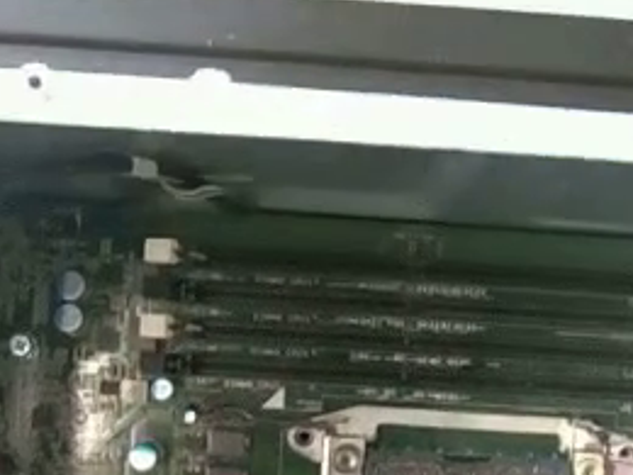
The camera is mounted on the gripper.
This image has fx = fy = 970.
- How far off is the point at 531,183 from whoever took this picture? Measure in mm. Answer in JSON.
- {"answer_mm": 222}
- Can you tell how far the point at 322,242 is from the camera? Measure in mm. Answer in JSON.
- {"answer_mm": 282}
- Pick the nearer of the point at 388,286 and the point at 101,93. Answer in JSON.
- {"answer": "point at 101,93"}
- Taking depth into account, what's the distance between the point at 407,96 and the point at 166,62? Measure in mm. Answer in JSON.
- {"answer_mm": 32}
